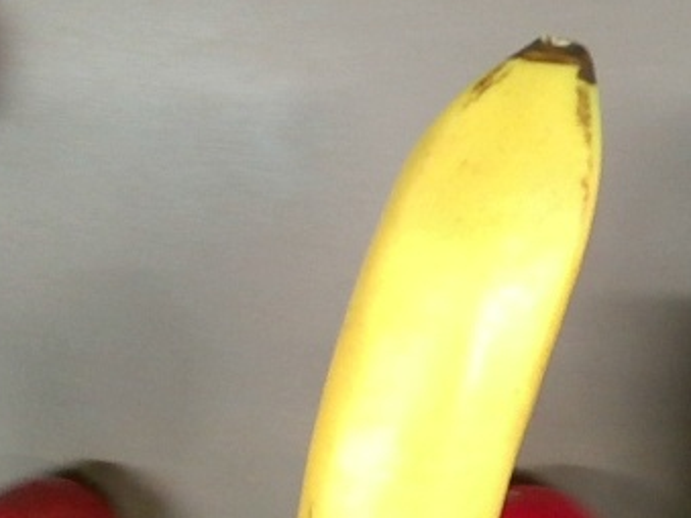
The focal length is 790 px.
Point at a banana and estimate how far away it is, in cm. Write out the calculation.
Pixel: (482, 237)
Edge pixels: (327, 383), (523, 432)
Apparent size = √((523 - 327)² + (432 - 383)²) = 202 px
Real size ≈ 3.3 cm
Depth = focal length · real size / apparent size = 790 · 3.3 / 202 = 12.9 cm
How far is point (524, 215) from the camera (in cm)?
12.3
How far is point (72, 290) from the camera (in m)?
0.311
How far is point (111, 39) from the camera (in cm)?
28.9
